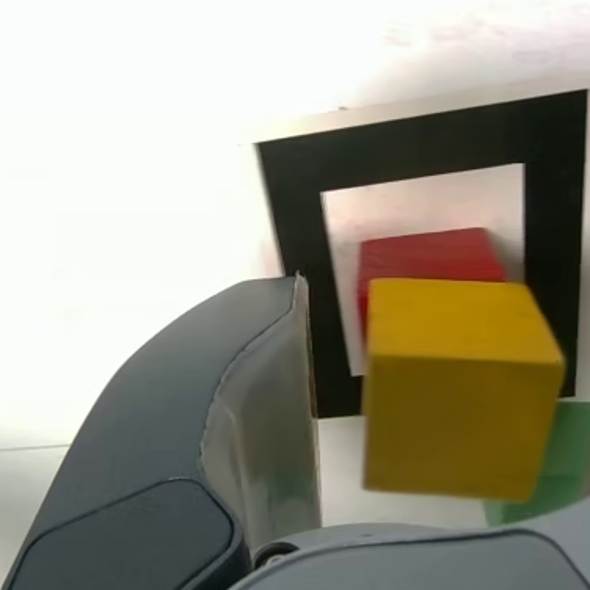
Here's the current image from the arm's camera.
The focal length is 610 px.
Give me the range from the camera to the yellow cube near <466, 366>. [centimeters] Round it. It's 13cm away.
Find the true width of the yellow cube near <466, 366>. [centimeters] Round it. Close to 4cm.
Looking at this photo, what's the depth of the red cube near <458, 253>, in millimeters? It's 181mm away.
